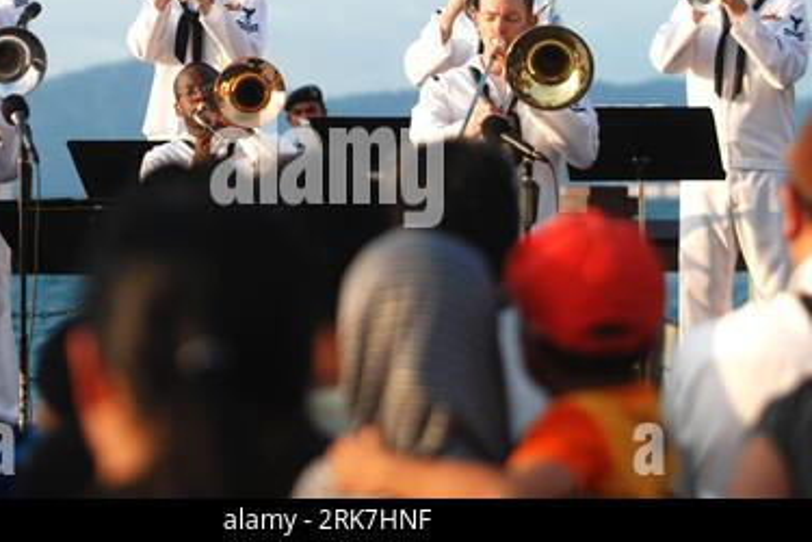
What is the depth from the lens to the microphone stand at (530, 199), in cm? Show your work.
Edge pixels: (528, 158), (528, 231)
True size across the line of sight ≈ 29.3 cm
Size in the image = 231 − 158 = 73 px
Focal length ≈ 2540 px
Distance = focal length × true size / size in the image = 2540 × 29.3 / 73 = 1019.5 cm
